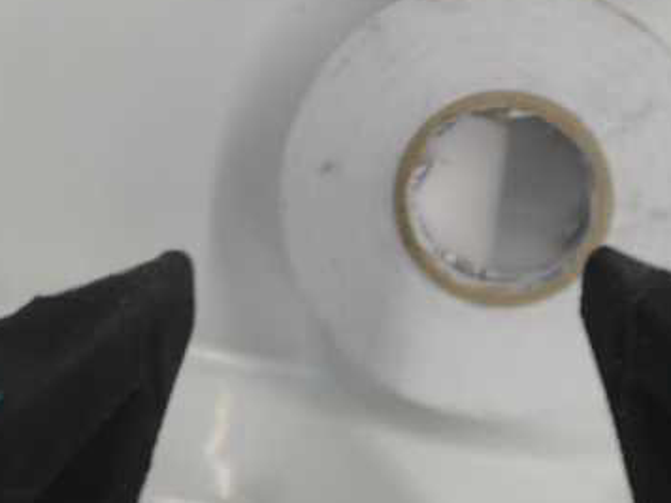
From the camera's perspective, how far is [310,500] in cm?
19.8

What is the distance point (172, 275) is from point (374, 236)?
58 mm

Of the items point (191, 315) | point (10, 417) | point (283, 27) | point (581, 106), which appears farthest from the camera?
point (283, 27)

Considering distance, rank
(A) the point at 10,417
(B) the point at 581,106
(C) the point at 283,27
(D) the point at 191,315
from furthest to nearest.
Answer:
(C) the point at 283,27
(B) the point at 581,106
(D) the point at 191,315
(A) the point at 10,417

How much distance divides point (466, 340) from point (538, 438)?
2.8cm

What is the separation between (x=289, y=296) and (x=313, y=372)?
15 millimetres

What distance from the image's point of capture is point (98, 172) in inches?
9.05

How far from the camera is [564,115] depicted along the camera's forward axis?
20.0cm

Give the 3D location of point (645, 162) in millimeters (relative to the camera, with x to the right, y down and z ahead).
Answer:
(52, -15, 202)

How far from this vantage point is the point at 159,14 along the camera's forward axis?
22.5 centimetres

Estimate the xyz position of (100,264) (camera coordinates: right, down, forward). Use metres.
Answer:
(-0.045, 0.003, 0.231)

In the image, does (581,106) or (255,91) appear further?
(255,91)

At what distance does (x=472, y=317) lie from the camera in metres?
0.20

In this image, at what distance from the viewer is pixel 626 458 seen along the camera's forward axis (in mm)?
145

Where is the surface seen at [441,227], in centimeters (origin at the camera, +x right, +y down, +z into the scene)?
(2.0, -0.4, 22.0)

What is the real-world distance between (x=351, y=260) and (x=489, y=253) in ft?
0.10

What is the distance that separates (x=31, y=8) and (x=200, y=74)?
0.04 meters

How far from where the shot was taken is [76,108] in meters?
0.23

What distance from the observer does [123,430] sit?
143mm

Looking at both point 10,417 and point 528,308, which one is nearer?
point 10,417

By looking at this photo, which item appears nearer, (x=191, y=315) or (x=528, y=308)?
(x=191, y=315)

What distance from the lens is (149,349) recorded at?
0.15 metres

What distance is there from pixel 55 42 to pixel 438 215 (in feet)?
0.26
